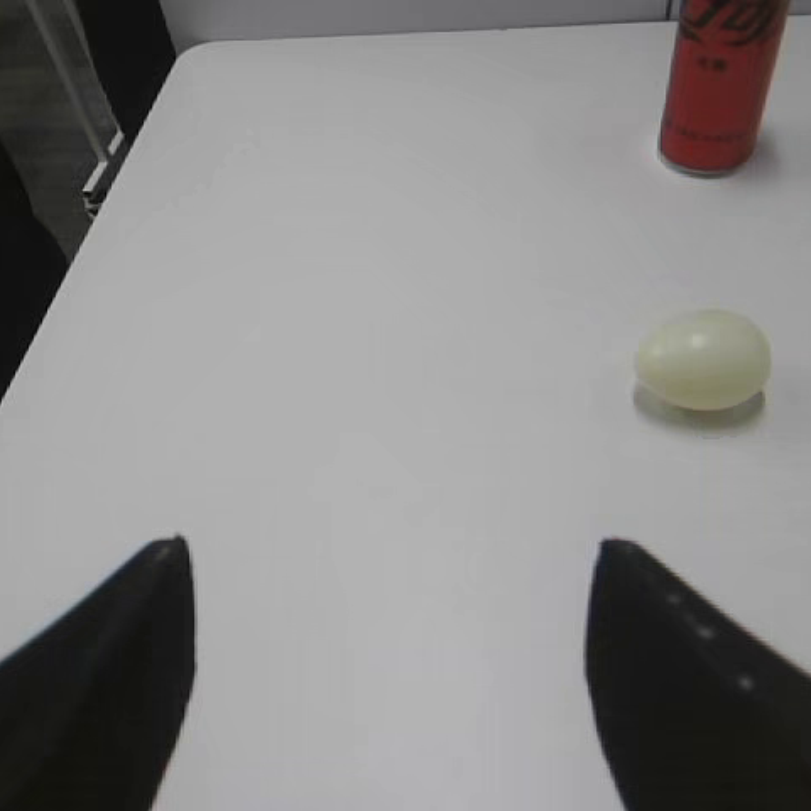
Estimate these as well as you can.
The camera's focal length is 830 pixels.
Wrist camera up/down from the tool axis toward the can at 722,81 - up
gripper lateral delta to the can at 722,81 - 18.3 centimetres to the right
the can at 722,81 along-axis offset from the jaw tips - 37.1 centimetres
